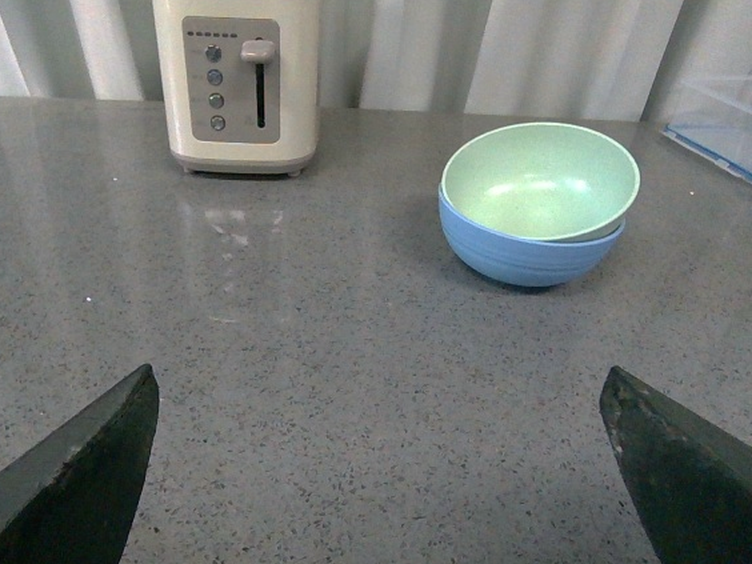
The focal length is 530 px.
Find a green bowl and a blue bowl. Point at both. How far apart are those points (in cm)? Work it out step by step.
Green bowl: pixel (540, 182), depth ≈ 43.9 cm
Blue bowl: pixel (504, 258), depth ≈ 36.1 cm
Difference across the image ≈ 8.6 cm
Depth difference = 43.9 − 36.1 = 7.8 cm
Straight-line distance = √(difference across the image² + depth difference²) = √(8.6² + 7.8²) = 11.6 cm
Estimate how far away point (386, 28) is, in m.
0.705
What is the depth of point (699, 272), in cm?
42.7
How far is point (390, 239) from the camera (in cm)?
45.1
